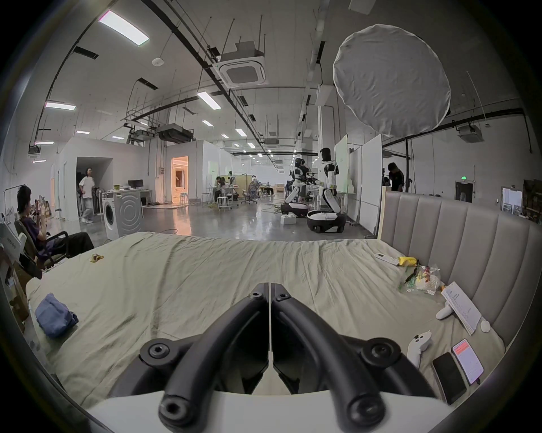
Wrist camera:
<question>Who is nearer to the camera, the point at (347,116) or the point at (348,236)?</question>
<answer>The point at (348,236).</answer>
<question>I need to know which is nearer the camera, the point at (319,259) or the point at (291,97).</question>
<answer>The point at (319,259), by the look of it.</answer>
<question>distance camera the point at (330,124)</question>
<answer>Close to 524 centimetres.</answer>
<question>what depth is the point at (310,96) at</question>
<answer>Maybe 523 centimetres.</answer>
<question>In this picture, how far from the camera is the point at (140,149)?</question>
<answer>It's about 547 centimetres away.</answer>
